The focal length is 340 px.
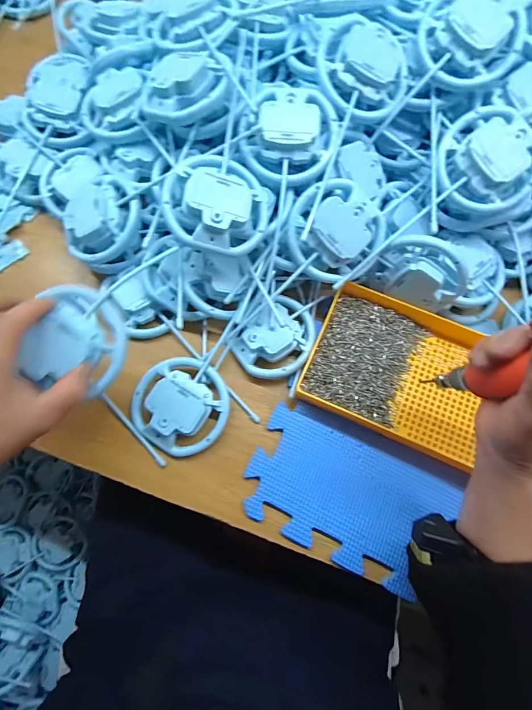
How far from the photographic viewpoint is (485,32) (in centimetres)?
33.9

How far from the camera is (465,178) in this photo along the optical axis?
1.159 feet

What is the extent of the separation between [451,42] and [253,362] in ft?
1.276

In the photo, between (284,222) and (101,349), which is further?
(284,222)

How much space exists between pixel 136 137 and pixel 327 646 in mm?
648

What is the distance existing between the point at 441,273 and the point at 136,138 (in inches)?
14.69

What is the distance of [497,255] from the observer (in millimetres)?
407

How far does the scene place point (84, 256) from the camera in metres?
0.387

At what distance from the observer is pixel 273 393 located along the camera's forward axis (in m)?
0.395

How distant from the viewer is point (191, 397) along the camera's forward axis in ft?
1.162

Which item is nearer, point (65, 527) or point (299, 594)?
point (299, 594)

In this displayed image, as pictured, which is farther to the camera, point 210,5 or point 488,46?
point 210,5

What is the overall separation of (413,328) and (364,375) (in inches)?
3.73

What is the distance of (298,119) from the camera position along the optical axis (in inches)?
13.54

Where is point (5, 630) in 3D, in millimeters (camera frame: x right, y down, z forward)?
(-508, 537, 660)

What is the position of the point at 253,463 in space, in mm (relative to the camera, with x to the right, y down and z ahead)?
(-13, 115, 361)

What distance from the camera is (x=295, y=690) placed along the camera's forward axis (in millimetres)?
399

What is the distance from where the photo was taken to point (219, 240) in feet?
1.079

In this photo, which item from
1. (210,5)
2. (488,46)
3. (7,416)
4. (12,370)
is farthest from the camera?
(210,5)

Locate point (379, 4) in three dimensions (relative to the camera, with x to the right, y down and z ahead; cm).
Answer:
(13.8, -42.2, 40.9)

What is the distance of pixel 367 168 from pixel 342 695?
0.601 m

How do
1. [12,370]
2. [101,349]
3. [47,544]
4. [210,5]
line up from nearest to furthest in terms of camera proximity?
[12,370], [101,349], [210,5], [47,544]

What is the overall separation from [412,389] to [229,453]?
0.217 m
